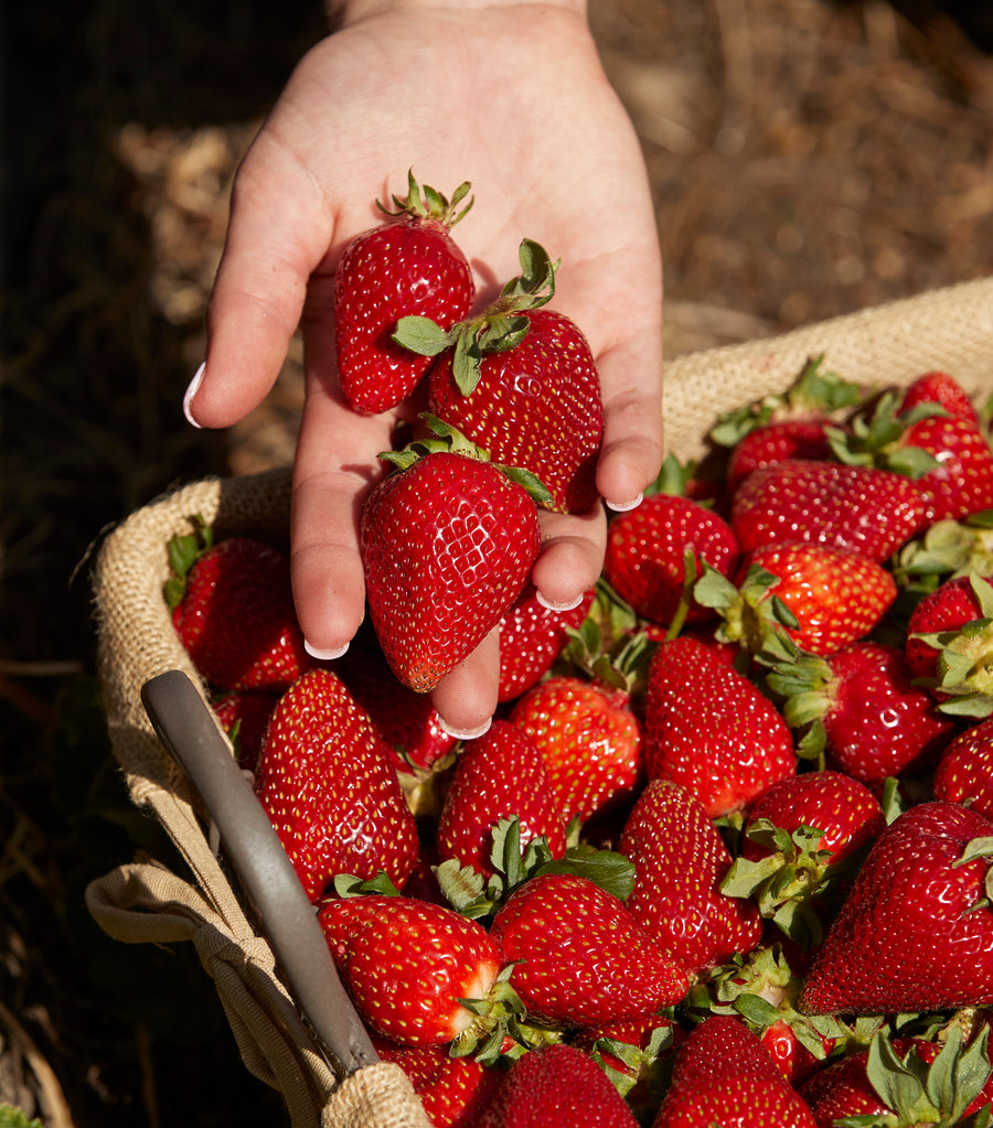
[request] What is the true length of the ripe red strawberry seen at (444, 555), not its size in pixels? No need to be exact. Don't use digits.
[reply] Six centimetres
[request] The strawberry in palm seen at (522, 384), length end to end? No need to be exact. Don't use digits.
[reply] Five centimetres
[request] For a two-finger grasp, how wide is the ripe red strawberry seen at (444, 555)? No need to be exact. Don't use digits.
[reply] Four centimetres
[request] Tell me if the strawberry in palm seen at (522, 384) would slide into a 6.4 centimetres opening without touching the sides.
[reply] Yep
